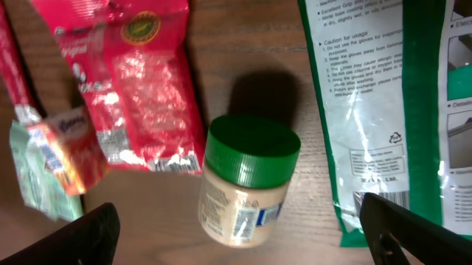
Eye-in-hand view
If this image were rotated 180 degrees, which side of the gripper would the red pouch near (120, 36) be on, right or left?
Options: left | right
right
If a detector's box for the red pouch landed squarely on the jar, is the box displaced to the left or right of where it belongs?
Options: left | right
right
